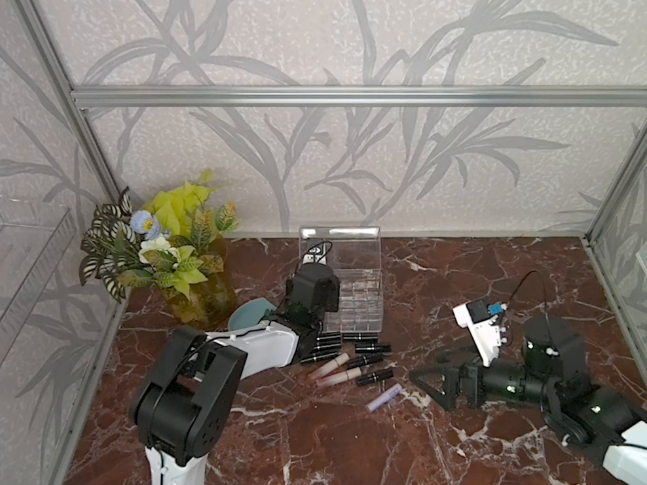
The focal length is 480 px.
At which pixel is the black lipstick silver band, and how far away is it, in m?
(367, 380), 0.967 m
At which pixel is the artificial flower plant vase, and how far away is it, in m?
(173, 242), 0.908 m
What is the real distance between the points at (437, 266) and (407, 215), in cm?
15.8
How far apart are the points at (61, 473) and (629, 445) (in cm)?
91.8
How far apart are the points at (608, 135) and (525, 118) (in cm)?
19.5
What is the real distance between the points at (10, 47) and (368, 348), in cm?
84.3
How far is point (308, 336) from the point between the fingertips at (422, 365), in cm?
18.3
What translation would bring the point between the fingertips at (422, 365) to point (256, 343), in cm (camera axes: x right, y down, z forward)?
-23.5, -4.7, -10.3
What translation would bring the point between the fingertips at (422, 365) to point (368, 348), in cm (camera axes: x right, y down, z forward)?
-7.0, 1.5, 27.2
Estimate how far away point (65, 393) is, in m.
0.979
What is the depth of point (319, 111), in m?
1.018
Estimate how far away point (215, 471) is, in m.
0.861
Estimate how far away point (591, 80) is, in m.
0.966
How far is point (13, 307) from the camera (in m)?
0.645
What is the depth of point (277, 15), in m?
0.871
